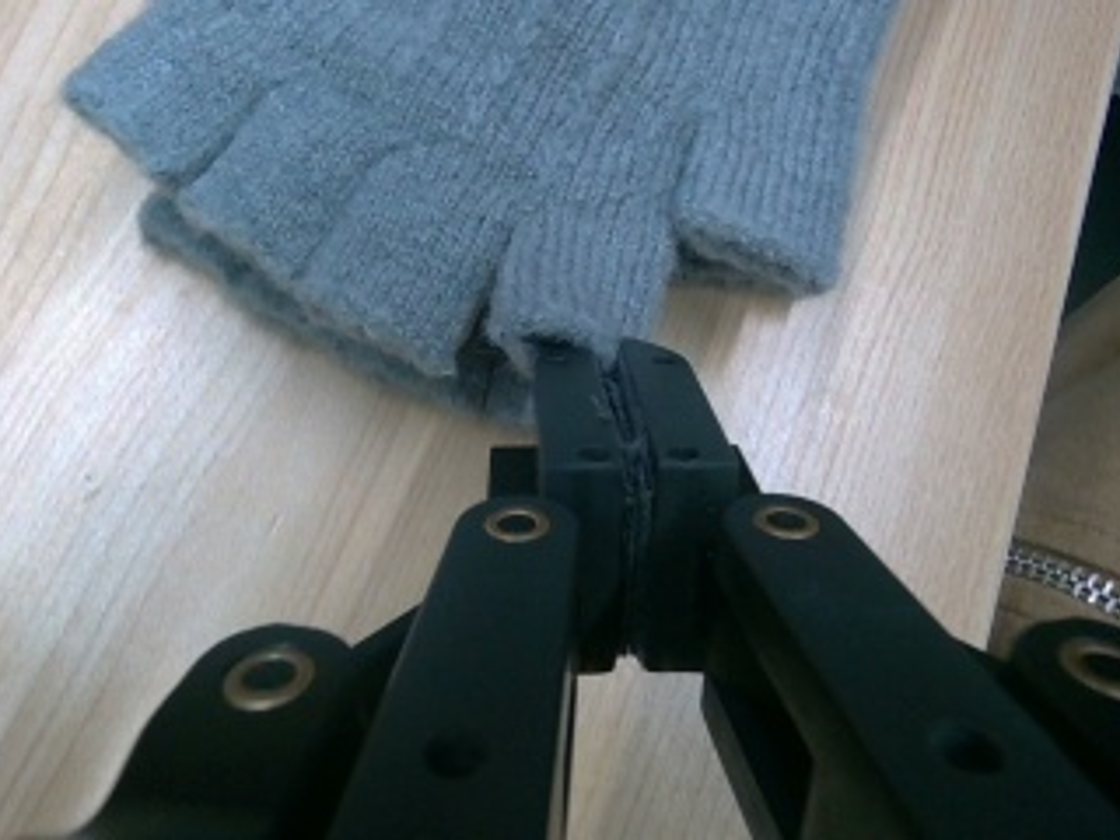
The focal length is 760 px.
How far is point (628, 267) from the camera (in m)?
0.13
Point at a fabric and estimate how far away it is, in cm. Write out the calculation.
Position in the image: (446, 166)
Edge pixels: (152, 203), (845, 203)
Size in pixels = 845 - 152 = 693 px
Physical size ~ 12.6 cm
Distance from the camera = focal length * physical size / size in pixels = 760 * 12.6 / 693 = 13.8 cm
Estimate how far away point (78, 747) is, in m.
0.12
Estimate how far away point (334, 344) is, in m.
0.14
